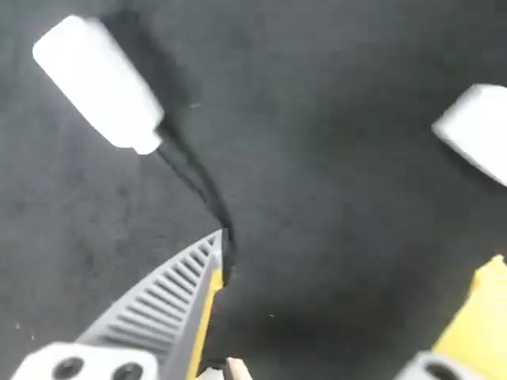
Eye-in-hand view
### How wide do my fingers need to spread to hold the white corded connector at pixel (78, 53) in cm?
Approximately 2.9 cm.

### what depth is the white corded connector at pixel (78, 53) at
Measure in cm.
Approximately 13.5 cm.

